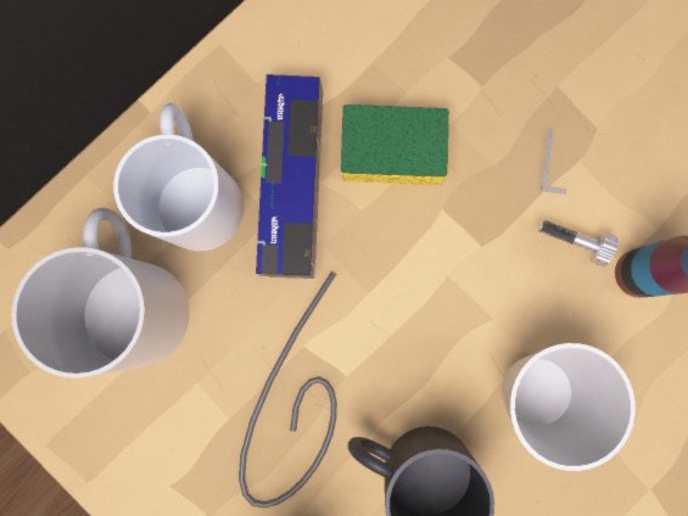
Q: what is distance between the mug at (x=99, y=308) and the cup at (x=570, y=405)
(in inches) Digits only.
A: 16.2
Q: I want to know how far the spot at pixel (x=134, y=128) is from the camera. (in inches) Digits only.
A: 22.6
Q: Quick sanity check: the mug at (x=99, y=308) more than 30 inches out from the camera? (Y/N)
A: N
